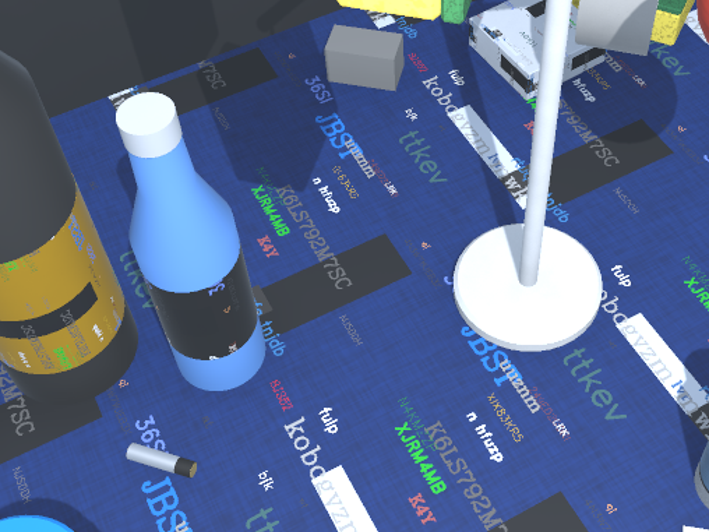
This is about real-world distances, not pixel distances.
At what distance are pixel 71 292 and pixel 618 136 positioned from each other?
1.418 feet

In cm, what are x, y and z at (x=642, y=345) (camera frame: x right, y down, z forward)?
(19.4, 5.4, 70.4)

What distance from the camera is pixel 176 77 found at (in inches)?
34.82

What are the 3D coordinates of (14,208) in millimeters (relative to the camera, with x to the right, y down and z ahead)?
(-176, -30, 558)

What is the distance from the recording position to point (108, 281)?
0.666 m

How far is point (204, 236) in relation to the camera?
0.589m

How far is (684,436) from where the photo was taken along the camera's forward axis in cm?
66.3

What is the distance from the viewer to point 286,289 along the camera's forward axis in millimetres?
750

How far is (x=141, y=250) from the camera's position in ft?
1.957

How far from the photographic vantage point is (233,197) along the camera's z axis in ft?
2.636

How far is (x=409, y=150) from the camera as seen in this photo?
0.820 meters

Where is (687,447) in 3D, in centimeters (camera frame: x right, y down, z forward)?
(21.0, 11.4, 65.8)

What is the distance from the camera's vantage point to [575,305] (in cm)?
71.0
